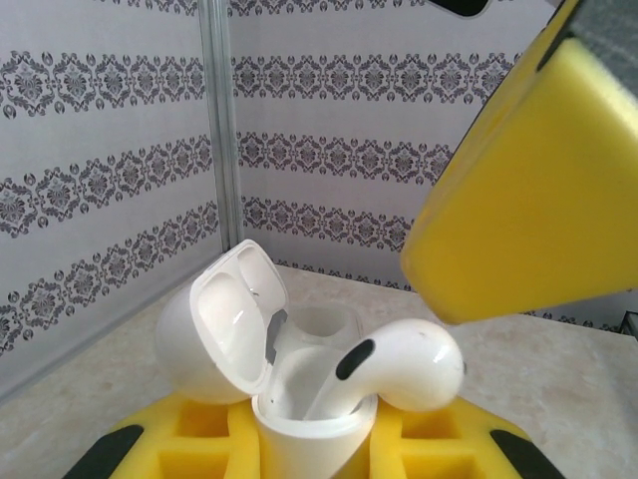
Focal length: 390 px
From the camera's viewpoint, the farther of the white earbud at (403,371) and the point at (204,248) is the point at (204,248).
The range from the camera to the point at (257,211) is 0.83 metres.
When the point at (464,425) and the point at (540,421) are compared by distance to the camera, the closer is the point at (464,425).
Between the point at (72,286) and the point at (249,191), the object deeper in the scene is the point at (249,191).
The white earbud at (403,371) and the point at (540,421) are 0.47 metres apart.
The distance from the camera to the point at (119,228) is 0.60 metres.
